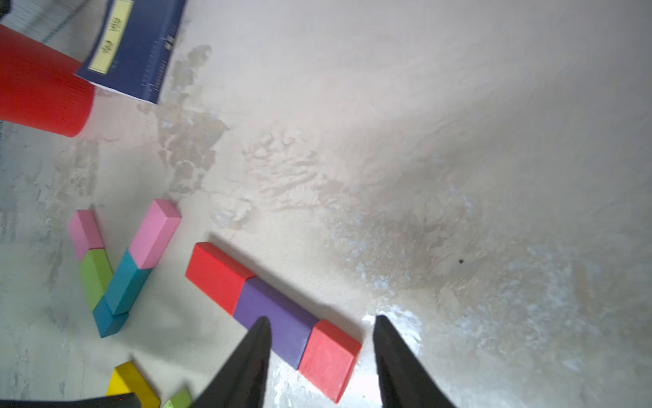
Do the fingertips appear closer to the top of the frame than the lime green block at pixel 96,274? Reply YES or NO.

NO

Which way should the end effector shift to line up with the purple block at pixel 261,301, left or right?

left

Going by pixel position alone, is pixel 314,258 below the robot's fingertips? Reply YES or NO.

NO

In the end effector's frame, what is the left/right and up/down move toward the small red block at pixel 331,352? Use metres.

0.005 metres right, 0.052 metres down

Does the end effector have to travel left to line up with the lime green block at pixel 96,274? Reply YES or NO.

YES

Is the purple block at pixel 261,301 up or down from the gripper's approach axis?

down

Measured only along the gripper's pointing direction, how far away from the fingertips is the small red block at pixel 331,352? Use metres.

0.026 metres

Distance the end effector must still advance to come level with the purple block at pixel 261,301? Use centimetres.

5.5 centimetres

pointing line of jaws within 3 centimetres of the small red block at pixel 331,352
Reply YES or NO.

NO

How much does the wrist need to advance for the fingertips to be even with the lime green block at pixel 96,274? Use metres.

0.133 metres

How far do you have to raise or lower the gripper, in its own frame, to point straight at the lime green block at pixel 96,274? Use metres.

0.096 metres down

